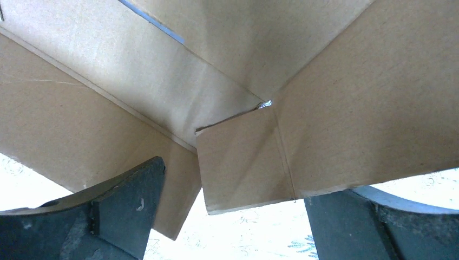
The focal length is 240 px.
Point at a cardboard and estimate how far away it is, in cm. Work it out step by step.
Pixel: (71, 135)
Edges: (59, 183), (109, 100)
Apparent size = sqrt((109 - 59)**2 + (183 - 100)**2) = 97 px
True size ~ 5.6 cm
Distance = focal length * true size / apparent size = 240 * 5.6 / 97 = 13.9 cm
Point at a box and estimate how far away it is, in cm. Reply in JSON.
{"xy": [113, 90], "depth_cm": 14.6}
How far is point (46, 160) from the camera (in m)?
0.127
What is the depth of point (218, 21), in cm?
9.9
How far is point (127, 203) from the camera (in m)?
0.098
